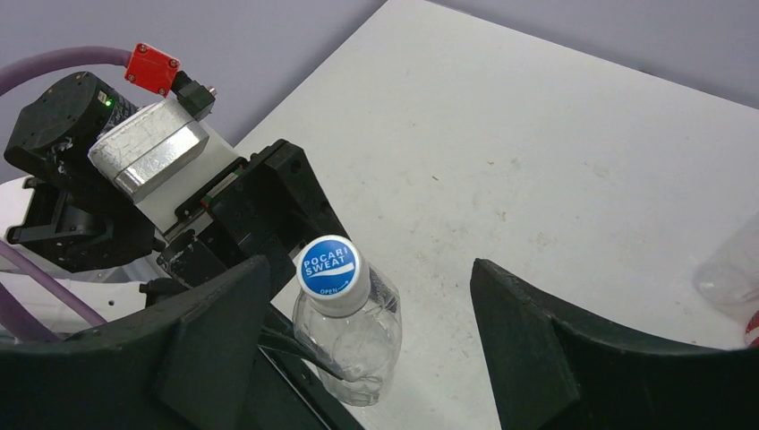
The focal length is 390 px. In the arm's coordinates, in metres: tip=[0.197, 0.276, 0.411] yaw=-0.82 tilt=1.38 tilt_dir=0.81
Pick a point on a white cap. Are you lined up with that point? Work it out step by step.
White cap: at (333, 268)
Spot straight below the gripper: (455, 376)
Gap right in the image ~ -0.020 m
Gap up in the image ~ 0.005 m
Image right, in the arm's axes = (cos(yaw), sin(yaw)) = (cos(-0.82), sin(-0.82)) = (0.682, -0.731)
Image up, in the arm's axes = (-sin(yaw), cos(yaw)) = (0.731, 0.682)
Move = gap right * image right + gap up * image up = -0.020 * (0.682, -0.731) + 0.005 * (0.731, 0.682) = (-0.010, 0.018) m
Target = tip + move = (0.197, 0.276) + (-0.010, 0.018) = (0.187, 0.294) m
Length of the move = sqrt((-0.010)**2 + 0.018**2) = 0.021 m
Lined up (within 0.02 m)? 0.021 >= 0.02, so no
